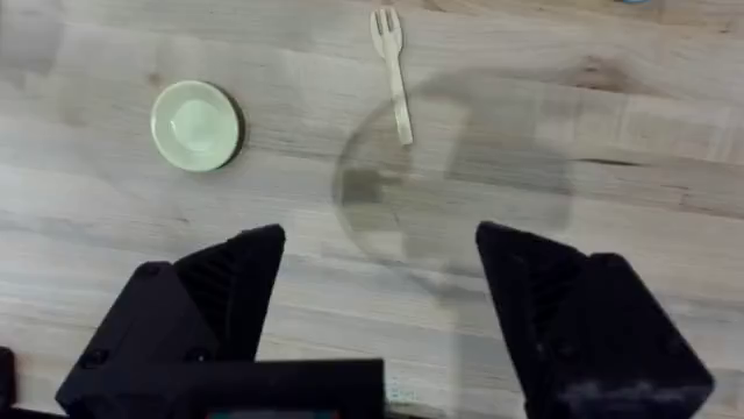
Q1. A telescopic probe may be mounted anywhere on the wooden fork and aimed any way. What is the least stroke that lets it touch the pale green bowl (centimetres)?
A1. about 13.2cm

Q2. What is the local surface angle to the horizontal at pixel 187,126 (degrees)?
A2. about 1 degree

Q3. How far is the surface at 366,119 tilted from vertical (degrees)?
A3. about 90 degrees

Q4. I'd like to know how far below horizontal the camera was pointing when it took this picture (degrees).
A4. about 76 degrees

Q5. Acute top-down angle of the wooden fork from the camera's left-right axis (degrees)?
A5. about 79 degrees

